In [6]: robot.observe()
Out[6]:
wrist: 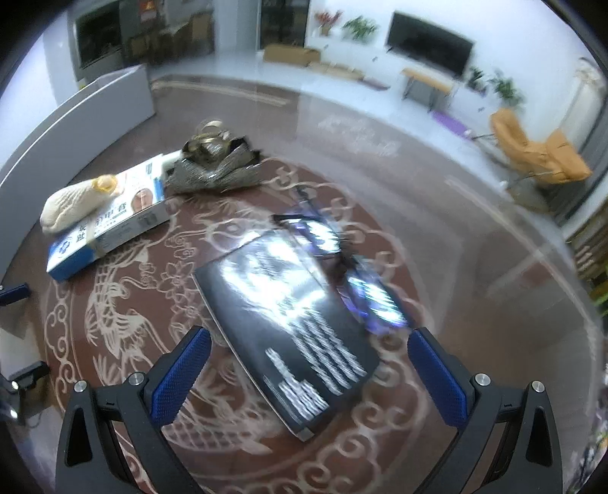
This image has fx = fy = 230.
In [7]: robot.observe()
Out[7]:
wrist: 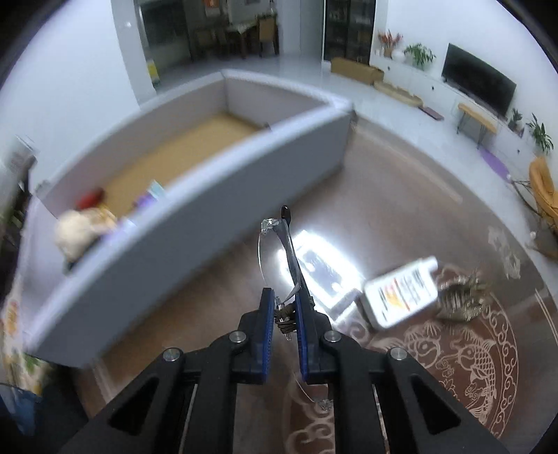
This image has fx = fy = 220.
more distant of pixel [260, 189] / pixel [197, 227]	pixel [260, 189]
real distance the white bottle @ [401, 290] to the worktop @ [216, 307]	0.169 m
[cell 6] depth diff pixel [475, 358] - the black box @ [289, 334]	0.034 m
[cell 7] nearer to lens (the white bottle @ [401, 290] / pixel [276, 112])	the white bottle @ [401, 290]
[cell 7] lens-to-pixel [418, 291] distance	0.165 m
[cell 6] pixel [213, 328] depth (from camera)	0.139 m
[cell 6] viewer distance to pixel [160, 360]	0.075 m
